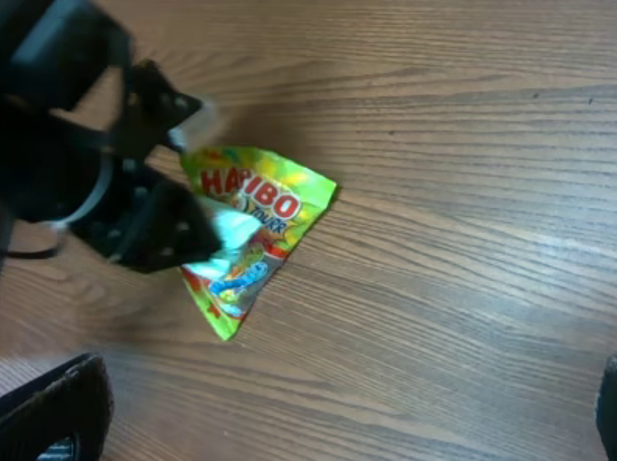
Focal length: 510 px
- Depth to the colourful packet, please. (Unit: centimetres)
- 45.9 centimeters
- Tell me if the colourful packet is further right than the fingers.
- no
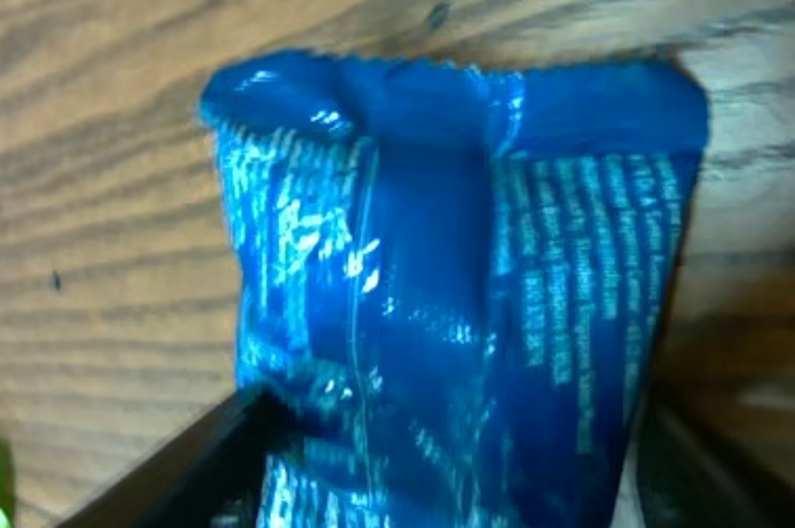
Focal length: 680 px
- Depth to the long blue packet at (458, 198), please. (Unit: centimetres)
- 8.3 centimeters
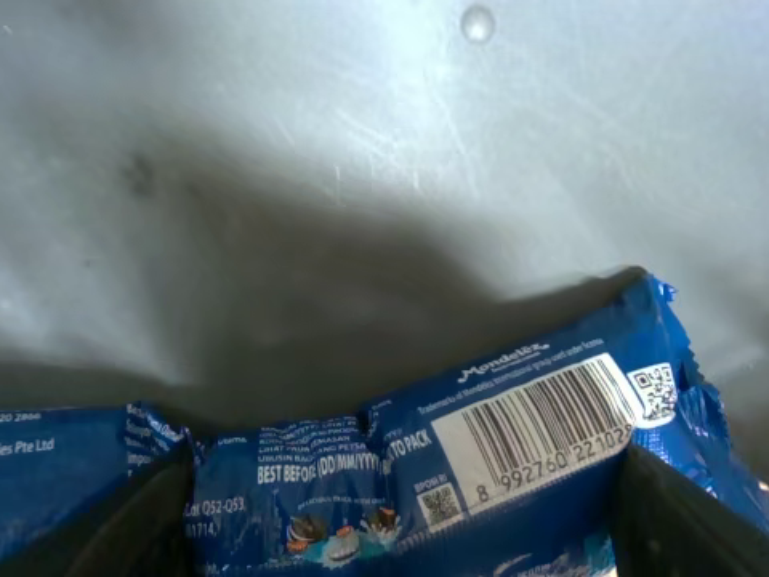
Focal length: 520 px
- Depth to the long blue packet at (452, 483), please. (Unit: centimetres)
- 8.7 centimeters
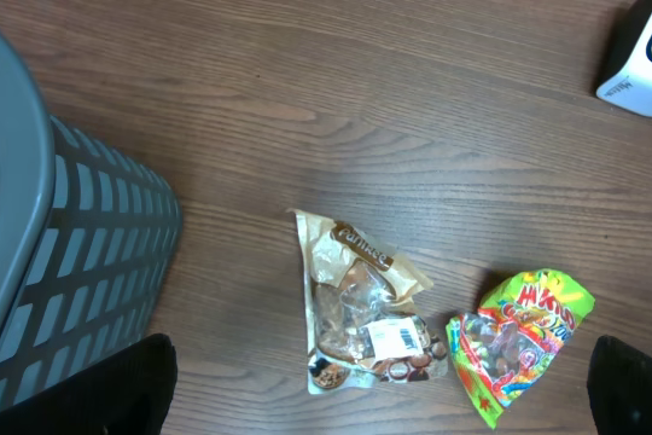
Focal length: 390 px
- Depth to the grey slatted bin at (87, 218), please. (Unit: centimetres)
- 21.5 centimeters
